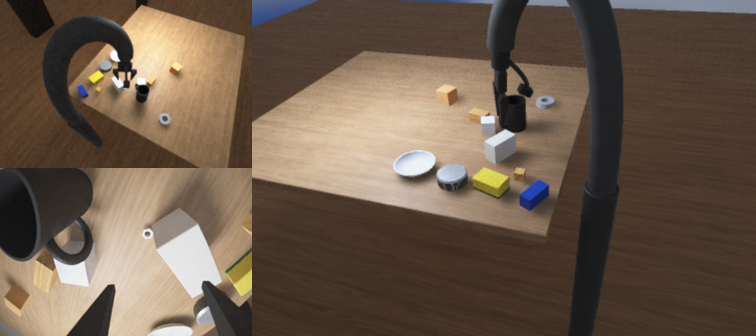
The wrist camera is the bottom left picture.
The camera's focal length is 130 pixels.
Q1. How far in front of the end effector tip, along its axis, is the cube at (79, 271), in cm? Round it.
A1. 5 cm

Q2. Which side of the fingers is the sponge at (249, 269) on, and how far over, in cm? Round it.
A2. 16 cm right

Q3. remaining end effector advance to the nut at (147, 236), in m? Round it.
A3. 0.09 m

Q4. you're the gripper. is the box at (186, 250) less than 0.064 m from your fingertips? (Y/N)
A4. Y

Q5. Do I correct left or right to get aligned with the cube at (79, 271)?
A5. Left

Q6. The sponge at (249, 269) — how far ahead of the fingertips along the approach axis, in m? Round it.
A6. 0.07 m

